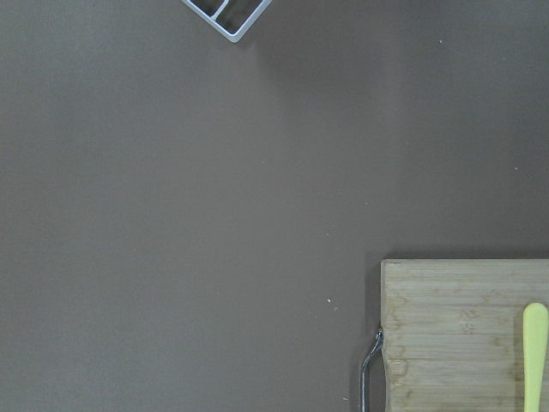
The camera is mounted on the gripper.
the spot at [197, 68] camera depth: 367 mm
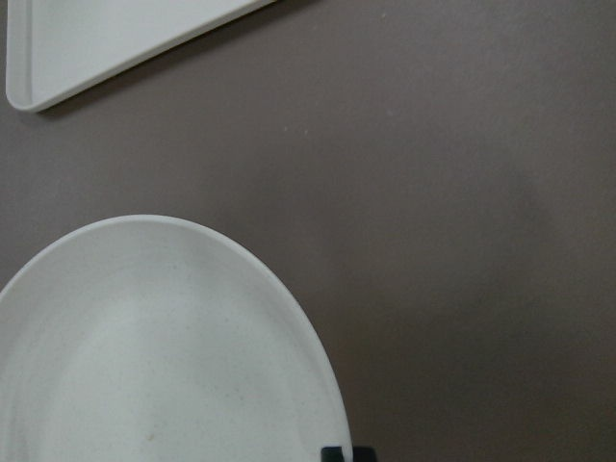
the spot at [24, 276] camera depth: 207 mm
